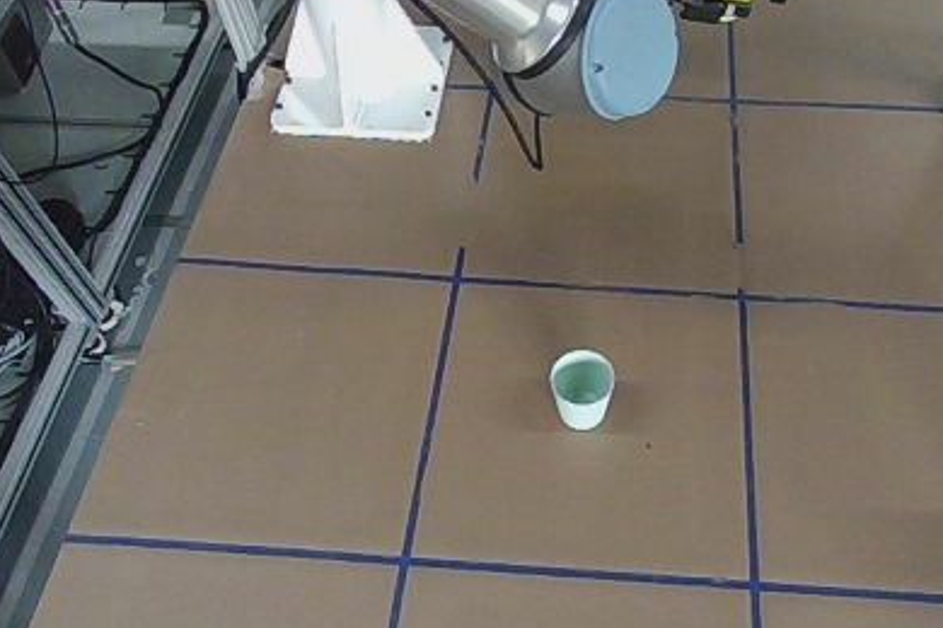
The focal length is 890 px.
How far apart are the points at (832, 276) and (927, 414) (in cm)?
23.5
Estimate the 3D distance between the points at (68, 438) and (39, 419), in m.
0.118
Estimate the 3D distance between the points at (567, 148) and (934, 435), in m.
0.681
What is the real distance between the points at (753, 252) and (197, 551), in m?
0.820
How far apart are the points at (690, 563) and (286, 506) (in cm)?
48.0
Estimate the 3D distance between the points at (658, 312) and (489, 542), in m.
0.389
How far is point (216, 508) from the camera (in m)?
1.058
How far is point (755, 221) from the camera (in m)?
1.316
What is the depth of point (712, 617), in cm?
98.6
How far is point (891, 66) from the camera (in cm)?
151.4
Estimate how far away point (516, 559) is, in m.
1.023
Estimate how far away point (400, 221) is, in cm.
131.2
